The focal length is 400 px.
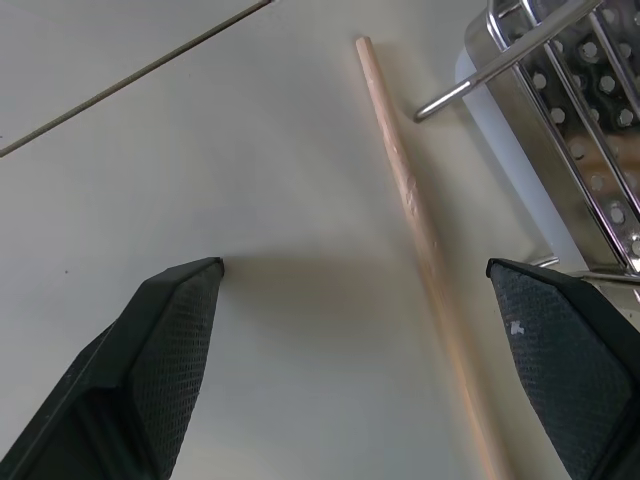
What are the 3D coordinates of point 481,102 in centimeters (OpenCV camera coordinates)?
(4.4, -3.8, 10.8)

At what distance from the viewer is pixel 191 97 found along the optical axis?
10.4 centimetres

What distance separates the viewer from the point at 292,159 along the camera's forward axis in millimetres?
107

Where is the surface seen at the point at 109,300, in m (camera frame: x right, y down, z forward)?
(-0.052, 0.015, 0.097)

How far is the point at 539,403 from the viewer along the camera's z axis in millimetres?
80

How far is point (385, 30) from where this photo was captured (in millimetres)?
112

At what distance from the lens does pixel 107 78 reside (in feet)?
0.331

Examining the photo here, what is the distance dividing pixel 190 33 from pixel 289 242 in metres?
0.062

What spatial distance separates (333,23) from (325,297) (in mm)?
76

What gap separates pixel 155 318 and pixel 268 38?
81 millimetres

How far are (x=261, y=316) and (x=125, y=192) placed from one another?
0.047 m

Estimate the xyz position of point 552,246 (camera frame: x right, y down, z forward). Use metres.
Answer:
(0.069, 0.002, 0.117)

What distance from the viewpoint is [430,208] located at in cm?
11.1

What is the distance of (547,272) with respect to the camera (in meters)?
0.083

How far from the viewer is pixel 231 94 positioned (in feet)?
0.346

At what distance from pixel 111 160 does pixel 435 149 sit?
0.284 feet

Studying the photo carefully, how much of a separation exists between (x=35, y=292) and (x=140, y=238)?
0.090 feet

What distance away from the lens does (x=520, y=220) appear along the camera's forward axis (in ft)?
0.375
